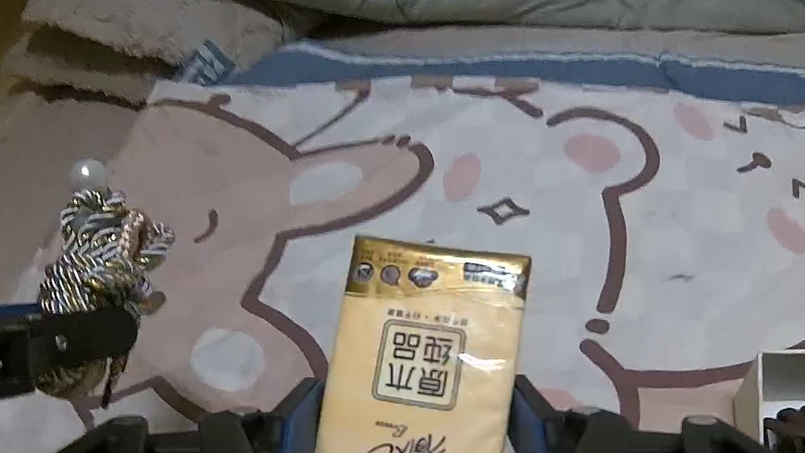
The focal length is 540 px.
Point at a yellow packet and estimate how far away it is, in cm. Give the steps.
Pixel: (416, 400)
Endpoints: (332, 355), (512, 385)
Apparent span = √((512 − 332)² + (385 − 355)²) = 182 px
Physical span ≈ 4.4 cm
Depth = focal length × physical span / apparent span = 540 × 4.4 / 182 = 13.1 cm
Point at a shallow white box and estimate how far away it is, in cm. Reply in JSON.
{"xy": [788, 377], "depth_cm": 23.0}
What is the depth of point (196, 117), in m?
0.511
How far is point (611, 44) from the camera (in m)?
0.535
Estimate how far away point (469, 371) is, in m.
0.124
